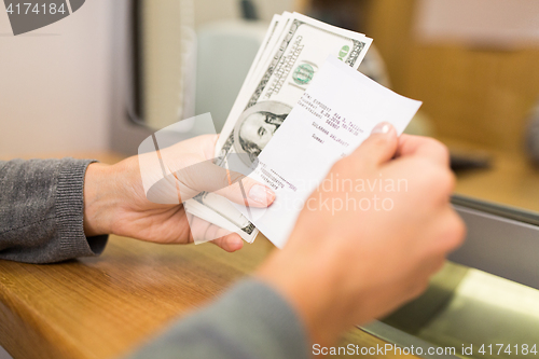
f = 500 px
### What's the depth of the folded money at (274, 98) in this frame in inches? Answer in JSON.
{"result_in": 14.7}

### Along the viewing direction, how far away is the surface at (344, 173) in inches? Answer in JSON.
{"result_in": 10.0}

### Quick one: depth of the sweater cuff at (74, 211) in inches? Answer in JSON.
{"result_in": 13.7}

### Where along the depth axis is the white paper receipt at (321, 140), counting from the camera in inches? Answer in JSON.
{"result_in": 12.6}

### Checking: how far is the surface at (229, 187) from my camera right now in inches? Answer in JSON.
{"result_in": 13.5}

